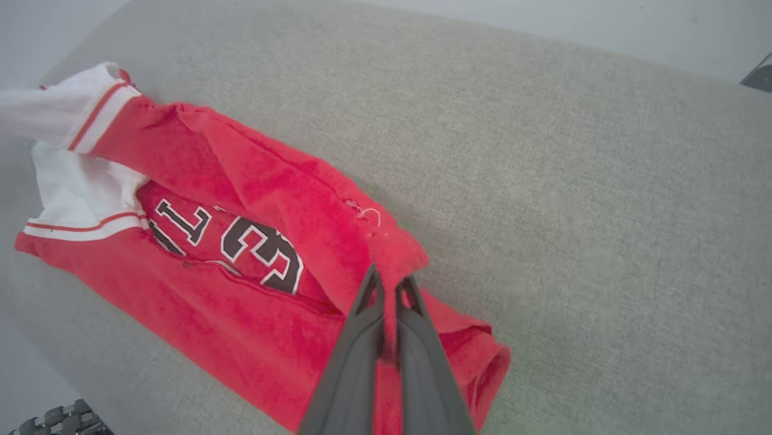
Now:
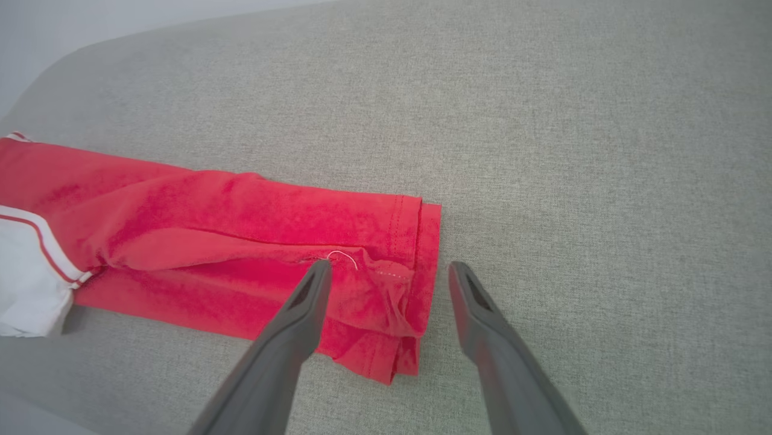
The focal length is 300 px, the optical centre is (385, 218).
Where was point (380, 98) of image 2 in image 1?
[484, 179]
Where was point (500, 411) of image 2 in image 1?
on the gripper
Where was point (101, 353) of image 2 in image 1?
[121, 359]
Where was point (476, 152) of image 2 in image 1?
[583, 294]
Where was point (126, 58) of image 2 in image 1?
[214, 20]
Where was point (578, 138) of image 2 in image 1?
[707, 318]
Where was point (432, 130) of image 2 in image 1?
[536, 245]
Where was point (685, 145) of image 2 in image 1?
out of view
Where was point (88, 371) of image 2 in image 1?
[105, 372]
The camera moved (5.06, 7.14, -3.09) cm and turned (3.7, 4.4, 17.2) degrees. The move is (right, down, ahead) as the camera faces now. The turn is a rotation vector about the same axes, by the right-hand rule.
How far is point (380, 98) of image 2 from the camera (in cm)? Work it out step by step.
Same point in image 1: (484, 179)
Lens distortion: small
Without the rotation = (484, 179) rotated by (-3.7, -4.4, -17.2) degrees = (446, 176)
Disparity in y = 176 − 98 = 78 px
Pixels from centre = 176 − 218 = -42 px
Depth = (focal length × move down − pixels from centre × move ahead) ÷ disparity = (300 × 7.14 − (-42) × (-3.09)) ÷ 78 = (2142 − 129.78) ÷ 78 = 2012.22 ÷ 78 = 25.8 cm
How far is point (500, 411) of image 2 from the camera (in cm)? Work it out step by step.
Same point in image 1: it moves with the camera, so can't triangulate
Depth ≈ 6.4 cm
